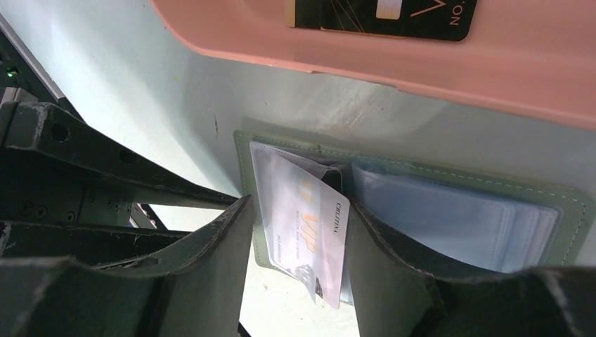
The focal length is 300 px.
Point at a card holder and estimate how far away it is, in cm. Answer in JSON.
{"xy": [559, 198], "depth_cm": 10.2}
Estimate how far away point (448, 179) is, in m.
0.122
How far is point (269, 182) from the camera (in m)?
0.175
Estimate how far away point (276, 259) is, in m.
0.203
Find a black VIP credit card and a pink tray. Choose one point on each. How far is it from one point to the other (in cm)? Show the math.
Black VIP credit card: pixel (425, 19), depth ≈ 9.8 cm
Pink tray: pixel (518, 70), depth ≈ 9.0 cm
Difference across the image ≈ 3.1 cm
Depth difference = 9.8 - 9.0 = 0.8 cm
Distance = √(difference across the image² + depth difference²) = √(3.1² + 0.8²) = 3.2 cm
